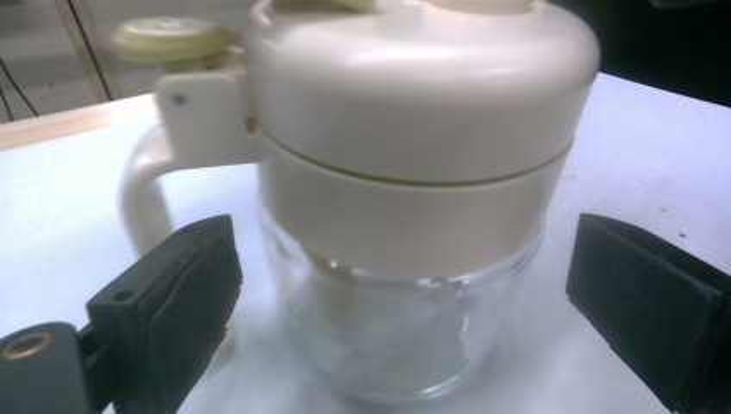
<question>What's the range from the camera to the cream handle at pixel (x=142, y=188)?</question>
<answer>0.089 m</answer>
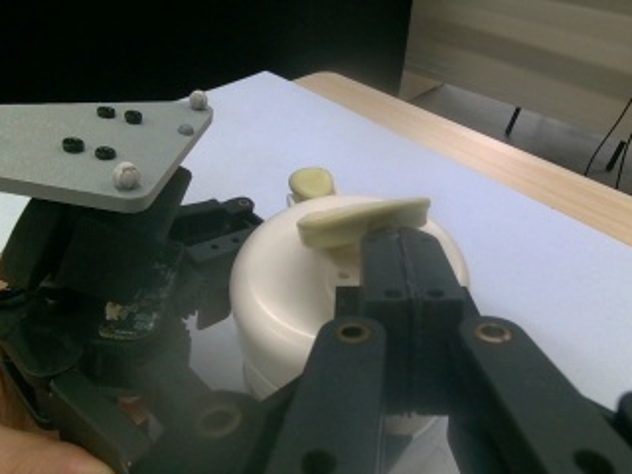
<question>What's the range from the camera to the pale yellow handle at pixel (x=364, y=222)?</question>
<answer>0.101 m</answer>
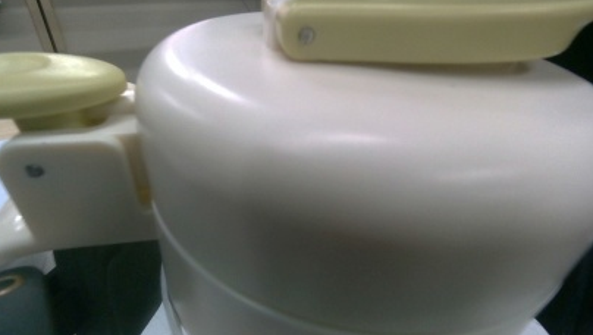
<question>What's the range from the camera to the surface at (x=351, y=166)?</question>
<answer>0.042 m</answer>
